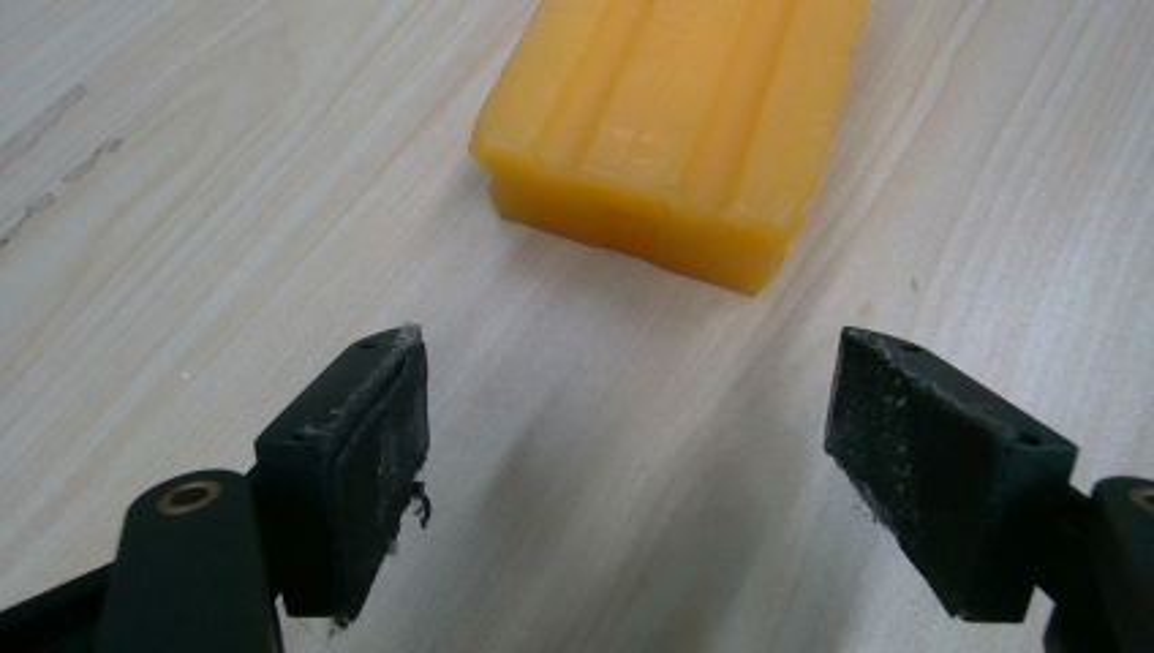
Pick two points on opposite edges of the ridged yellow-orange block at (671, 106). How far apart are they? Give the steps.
Actual size ≈ 6.9 cm
Opposite edges: (509, 59), (822, 151)
Size in pixels = √((822 - 509)² + (151 - 59)²) = 326 px
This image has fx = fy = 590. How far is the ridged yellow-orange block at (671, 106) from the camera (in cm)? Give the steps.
Depth = focal length · actual size / size in pixels = 590 · 6.9 / 326 = 12.5 cm
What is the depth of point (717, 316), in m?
0.138
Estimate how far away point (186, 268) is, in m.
0.154
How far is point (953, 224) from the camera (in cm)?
14.2
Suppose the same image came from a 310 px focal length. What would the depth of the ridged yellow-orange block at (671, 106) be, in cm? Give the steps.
Depth = focal length · actual size / size in pixels = 310 · 6.9 / 326 = 6.6 cm
